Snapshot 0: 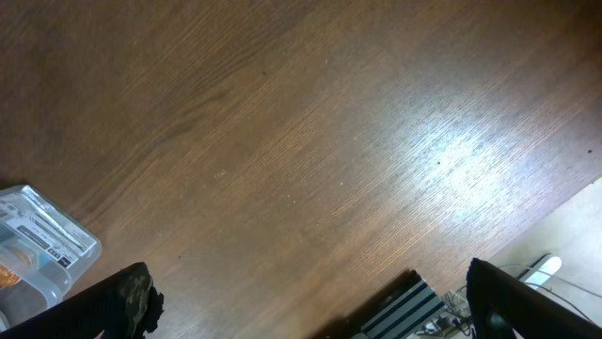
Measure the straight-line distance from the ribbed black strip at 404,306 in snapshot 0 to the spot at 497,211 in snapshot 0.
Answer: approximately 168mm
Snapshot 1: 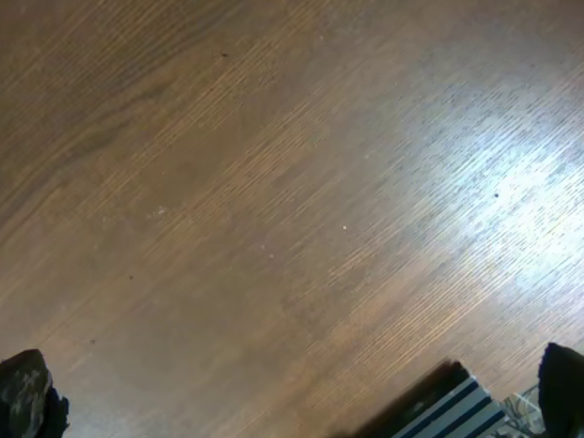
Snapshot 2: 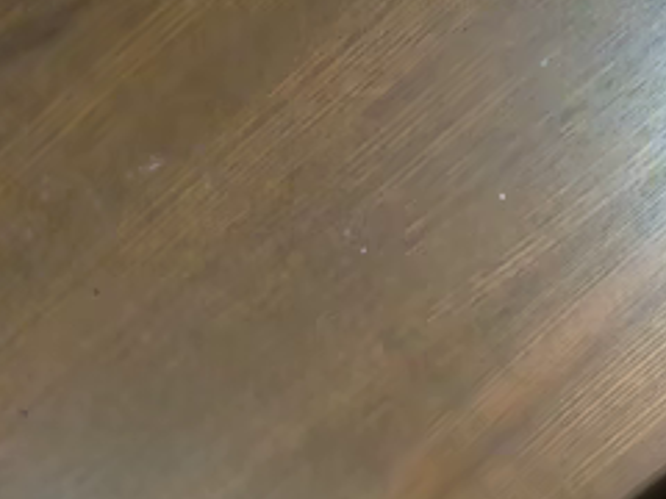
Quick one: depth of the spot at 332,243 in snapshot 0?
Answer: approximately 378mm
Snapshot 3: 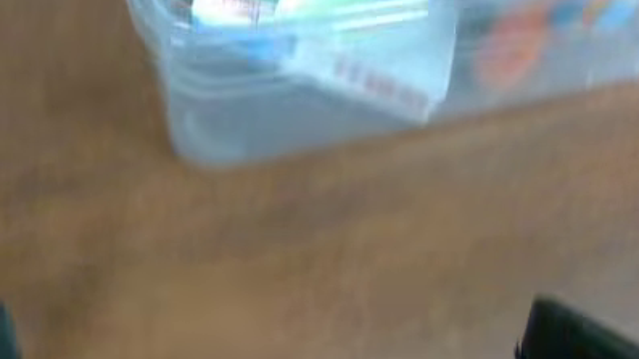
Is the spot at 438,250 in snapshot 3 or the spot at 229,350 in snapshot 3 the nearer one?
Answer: the spot at 229,350 in snapshot 3
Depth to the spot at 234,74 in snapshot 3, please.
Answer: approximately 162mm
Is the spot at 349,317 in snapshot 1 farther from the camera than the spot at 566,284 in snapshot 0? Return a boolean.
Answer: false
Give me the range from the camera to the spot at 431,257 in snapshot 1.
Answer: approximately 375mm
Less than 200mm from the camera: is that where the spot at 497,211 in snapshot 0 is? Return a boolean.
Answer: false
